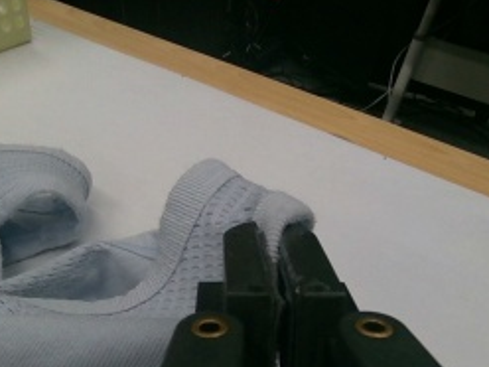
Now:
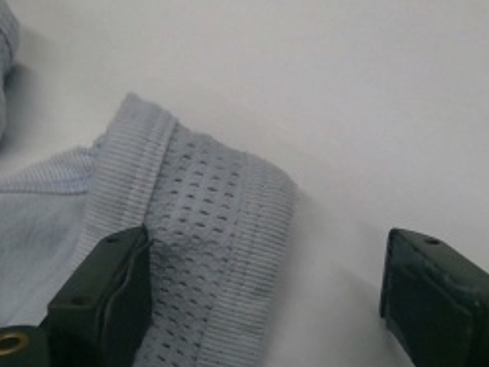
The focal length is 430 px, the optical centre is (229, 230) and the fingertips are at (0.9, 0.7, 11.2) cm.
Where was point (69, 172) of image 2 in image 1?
[141, 243]
